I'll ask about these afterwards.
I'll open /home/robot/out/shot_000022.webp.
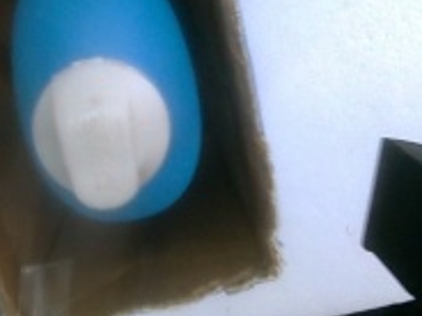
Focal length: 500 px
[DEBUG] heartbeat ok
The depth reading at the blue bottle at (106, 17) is 13 centimeters.
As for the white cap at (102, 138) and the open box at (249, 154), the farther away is the open box.
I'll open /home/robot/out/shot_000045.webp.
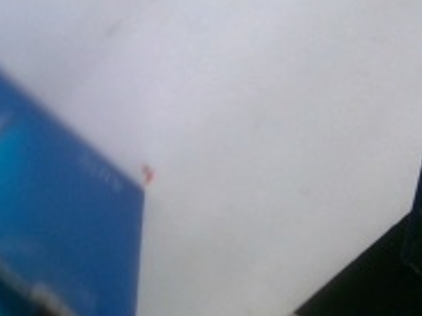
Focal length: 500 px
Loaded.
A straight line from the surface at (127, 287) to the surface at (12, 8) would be 18 centimeters long.
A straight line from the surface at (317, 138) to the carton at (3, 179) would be 20 centimeters long.
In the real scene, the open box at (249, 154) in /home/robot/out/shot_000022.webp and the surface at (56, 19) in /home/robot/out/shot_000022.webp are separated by 7 centimeters, point to point.
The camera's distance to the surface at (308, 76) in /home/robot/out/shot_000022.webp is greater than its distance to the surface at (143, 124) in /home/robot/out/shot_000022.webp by 20 centimeters.
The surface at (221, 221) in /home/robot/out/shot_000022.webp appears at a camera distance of 21 centimeters.
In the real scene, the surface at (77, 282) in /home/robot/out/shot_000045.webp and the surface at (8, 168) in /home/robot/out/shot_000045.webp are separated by 6 centimeters, point to point.
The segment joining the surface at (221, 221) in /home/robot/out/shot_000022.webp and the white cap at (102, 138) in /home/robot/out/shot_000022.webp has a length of 11 centimeters.
